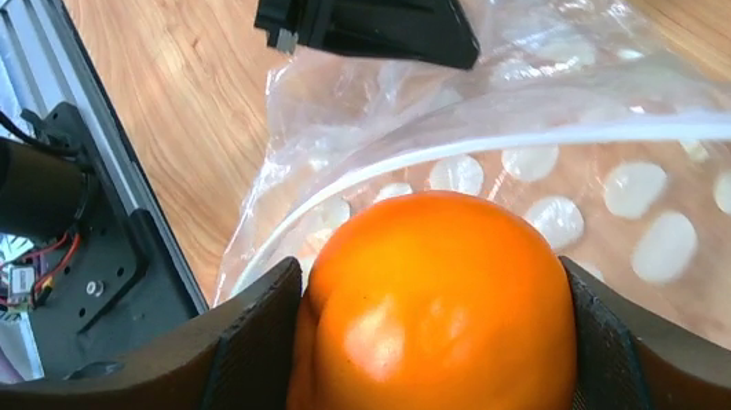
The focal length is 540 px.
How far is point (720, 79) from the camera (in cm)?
24.3
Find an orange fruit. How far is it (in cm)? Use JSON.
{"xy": [432, 376], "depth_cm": 9.7}
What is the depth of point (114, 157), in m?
0.41
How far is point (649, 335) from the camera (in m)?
0.09
